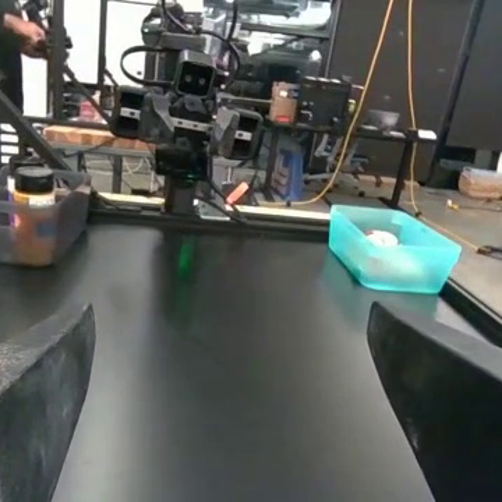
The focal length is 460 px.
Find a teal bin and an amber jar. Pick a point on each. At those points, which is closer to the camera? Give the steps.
Teal bin: pixel (407, 267), depth ≈ 58.0 cm
Amber jar: pixel (32, 195), depth ≈ 52.4 cm
Compare the depths: 52.4 < 58.0
Closer to the camera: amber jar
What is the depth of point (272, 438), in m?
0.328
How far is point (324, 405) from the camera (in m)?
0.367
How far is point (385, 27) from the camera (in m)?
4.168
